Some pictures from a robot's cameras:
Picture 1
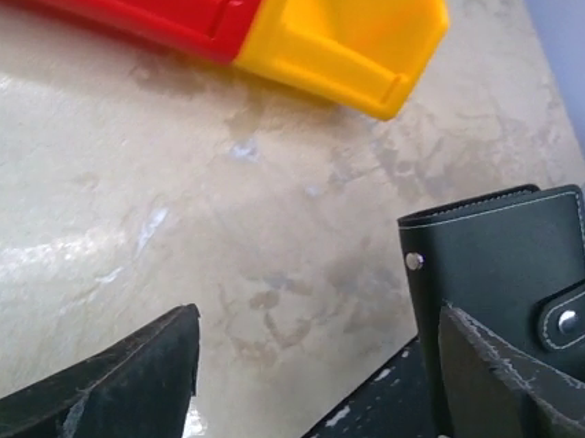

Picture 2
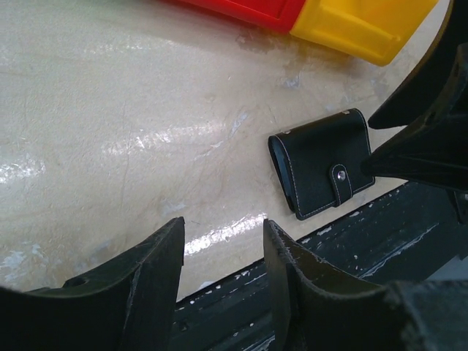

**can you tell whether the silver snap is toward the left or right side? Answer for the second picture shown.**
right

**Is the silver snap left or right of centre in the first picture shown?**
right

